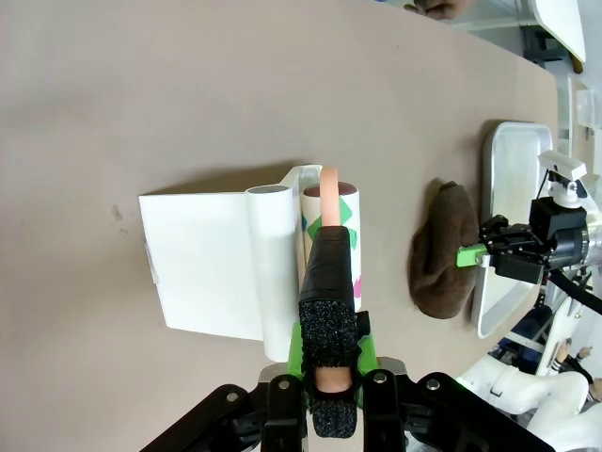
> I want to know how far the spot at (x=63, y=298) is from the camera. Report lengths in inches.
7.9
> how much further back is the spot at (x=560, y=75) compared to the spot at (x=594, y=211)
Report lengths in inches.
83.6
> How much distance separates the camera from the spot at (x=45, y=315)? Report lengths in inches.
7.6
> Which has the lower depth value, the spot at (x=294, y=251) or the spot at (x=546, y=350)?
spot at (x=294, y=251)
